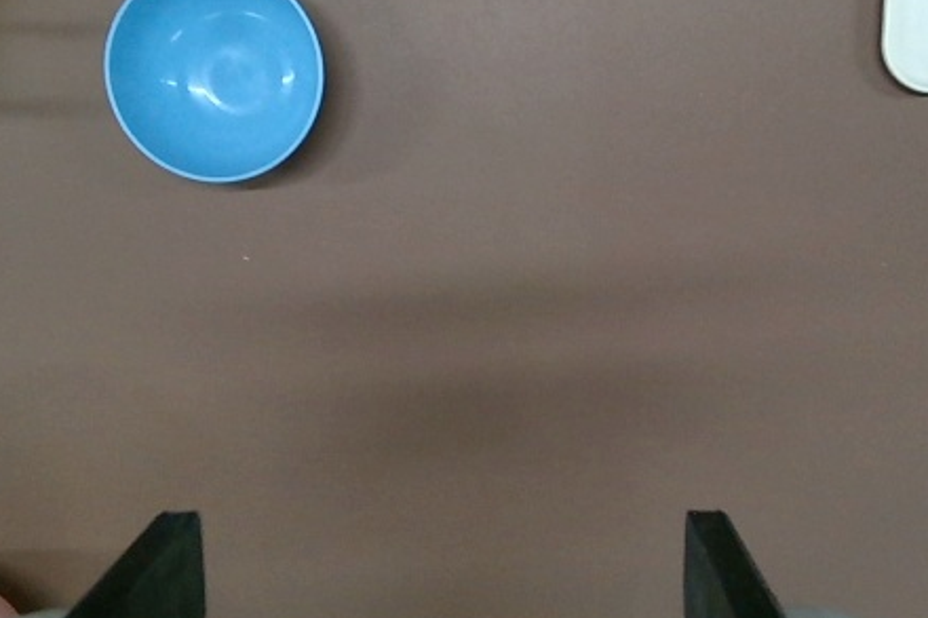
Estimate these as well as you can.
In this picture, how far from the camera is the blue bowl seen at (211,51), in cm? around 52.8 cm
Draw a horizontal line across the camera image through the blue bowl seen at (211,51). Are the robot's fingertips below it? yes
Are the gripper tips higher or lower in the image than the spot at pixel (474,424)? lower
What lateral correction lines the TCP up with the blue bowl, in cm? left: 17.6 cm
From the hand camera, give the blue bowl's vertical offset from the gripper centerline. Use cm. up: 13.9 cm
